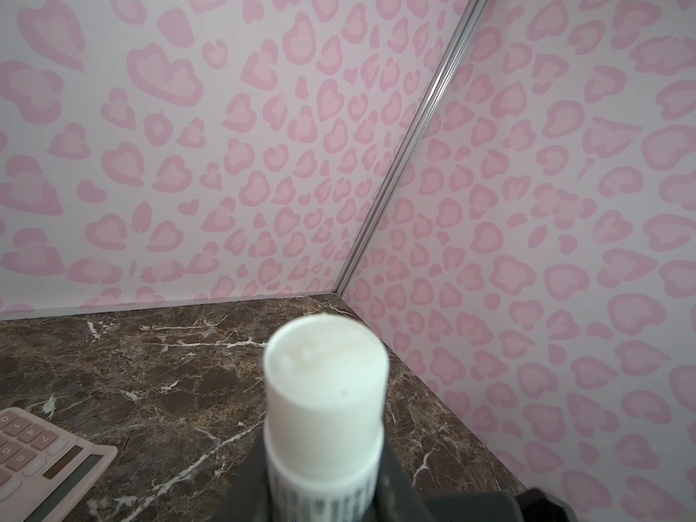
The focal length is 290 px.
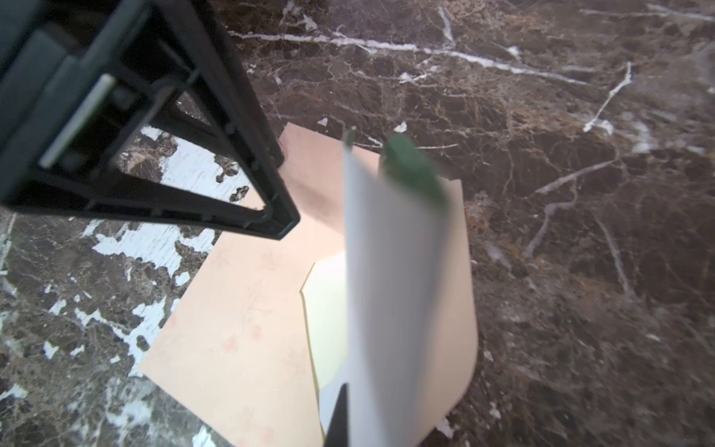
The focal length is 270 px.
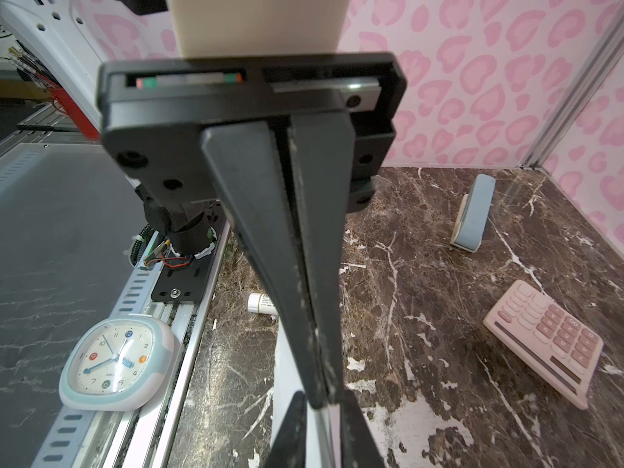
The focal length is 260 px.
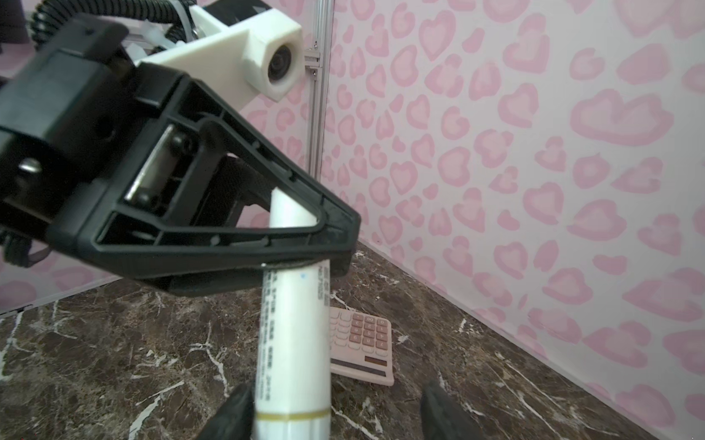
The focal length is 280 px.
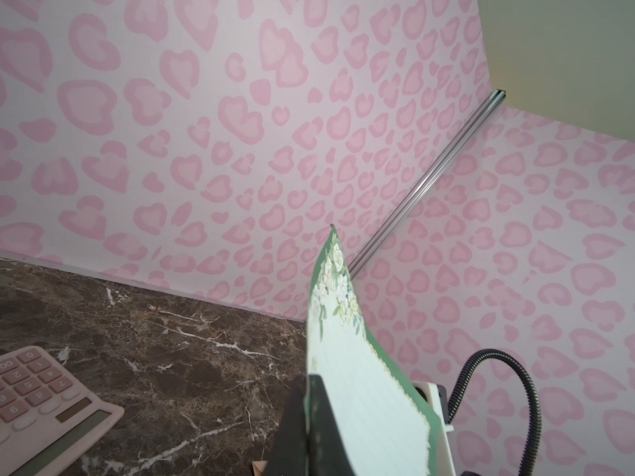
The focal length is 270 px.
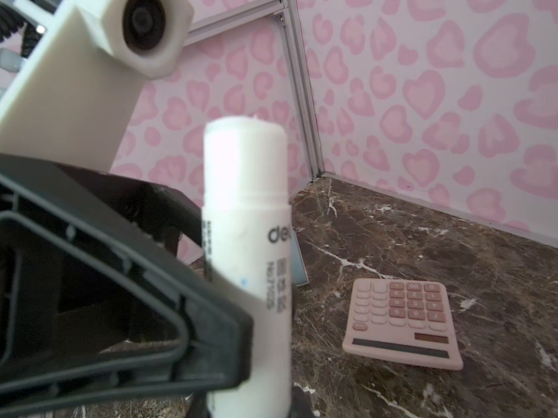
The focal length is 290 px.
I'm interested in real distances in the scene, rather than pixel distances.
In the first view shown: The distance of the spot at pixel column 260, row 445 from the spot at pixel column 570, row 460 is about 32 in.
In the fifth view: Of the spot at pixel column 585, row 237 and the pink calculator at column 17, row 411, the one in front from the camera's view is the pink calculator at column 17, row 411.
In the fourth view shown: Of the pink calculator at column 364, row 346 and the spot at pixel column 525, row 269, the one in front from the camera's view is the pink calculator at column 364, row 346.
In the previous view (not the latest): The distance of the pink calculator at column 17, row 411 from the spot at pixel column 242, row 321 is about 17 in.
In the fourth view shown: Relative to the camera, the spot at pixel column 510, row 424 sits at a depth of 16 in.
